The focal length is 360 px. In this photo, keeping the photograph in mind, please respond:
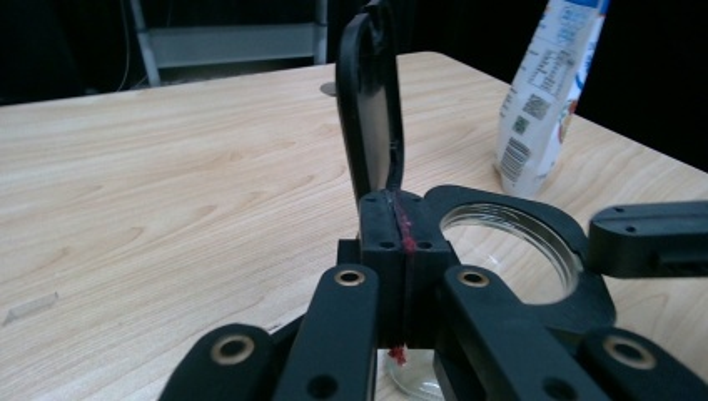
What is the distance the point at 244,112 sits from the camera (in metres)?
0.389

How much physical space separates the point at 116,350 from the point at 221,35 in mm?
1533

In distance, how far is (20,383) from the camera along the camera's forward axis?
0.549 ft

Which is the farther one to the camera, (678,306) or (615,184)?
(615,184)

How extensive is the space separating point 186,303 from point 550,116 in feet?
0.925

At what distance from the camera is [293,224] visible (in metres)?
0.265

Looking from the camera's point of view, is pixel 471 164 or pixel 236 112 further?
pixel 236 112

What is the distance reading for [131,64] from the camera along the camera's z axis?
1460 millimetres

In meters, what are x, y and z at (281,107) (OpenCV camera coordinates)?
(-0.082, -0.105, 0.407)

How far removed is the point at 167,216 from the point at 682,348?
13.35 inches

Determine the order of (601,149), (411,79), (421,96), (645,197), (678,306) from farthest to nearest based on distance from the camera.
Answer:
(411,79) > (421,96) > (601,149) > (645,197) > (678,306)

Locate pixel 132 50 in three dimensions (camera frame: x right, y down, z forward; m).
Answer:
(-0.879, -0.595, 1.426)

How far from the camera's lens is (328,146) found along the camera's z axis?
0.354 meters

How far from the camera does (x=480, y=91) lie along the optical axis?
0.503 meters

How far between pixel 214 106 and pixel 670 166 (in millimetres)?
495

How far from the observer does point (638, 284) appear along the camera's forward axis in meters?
0.249

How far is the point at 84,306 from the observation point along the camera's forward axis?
0.654ft
